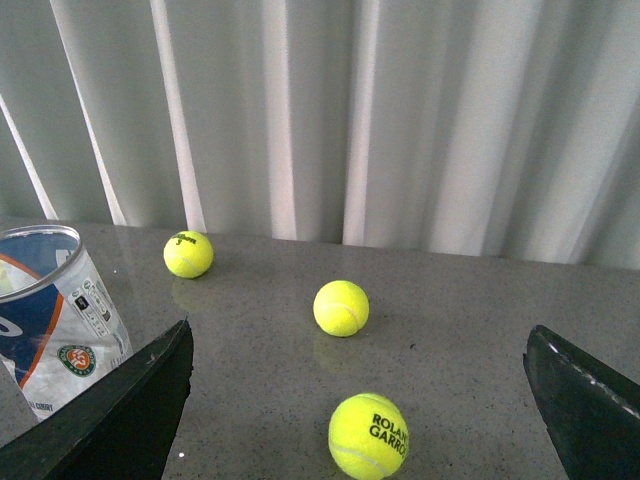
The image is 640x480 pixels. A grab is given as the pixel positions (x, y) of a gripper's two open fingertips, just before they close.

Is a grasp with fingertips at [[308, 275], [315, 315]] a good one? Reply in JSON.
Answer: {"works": false, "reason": "slips"}

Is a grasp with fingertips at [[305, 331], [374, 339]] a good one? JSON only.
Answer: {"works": false, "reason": "misses"}

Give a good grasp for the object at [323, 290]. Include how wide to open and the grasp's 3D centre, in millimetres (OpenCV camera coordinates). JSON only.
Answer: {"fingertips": [[308, 314], [375, 308]], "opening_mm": 83, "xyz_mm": [26, 81, 484]}

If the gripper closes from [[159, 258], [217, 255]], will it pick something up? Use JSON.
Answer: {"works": true}

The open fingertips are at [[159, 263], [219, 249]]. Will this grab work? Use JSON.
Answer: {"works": true}

